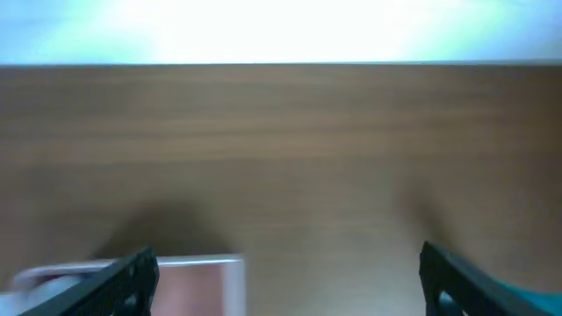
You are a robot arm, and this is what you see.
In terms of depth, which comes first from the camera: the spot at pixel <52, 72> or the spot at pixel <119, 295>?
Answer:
The spot at pixel <119, 295>.
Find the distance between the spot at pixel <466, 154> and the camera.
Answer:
41.4 centimetres.
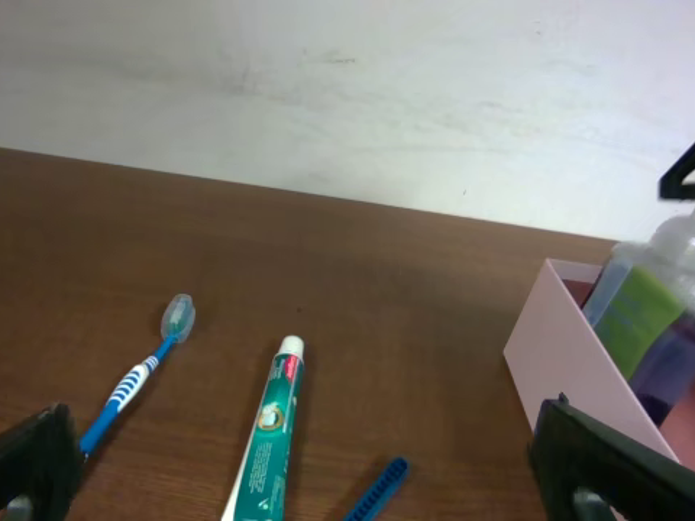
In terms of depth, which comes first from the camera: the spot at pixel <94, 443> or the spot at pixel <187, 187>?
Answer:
The spot at pixel <94, 443>.
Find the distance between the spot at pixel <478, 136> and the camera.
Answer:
58.4 centimetres.
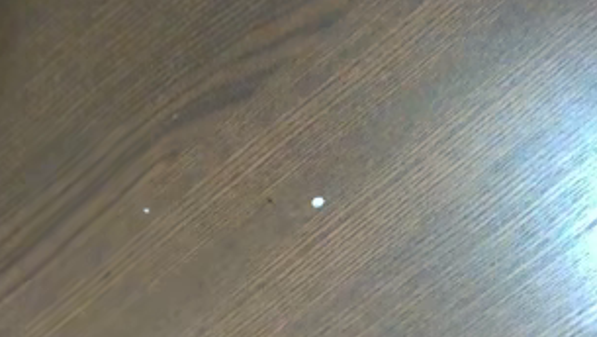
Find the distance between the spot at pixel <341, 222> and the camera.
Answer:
30.5 centimetres.
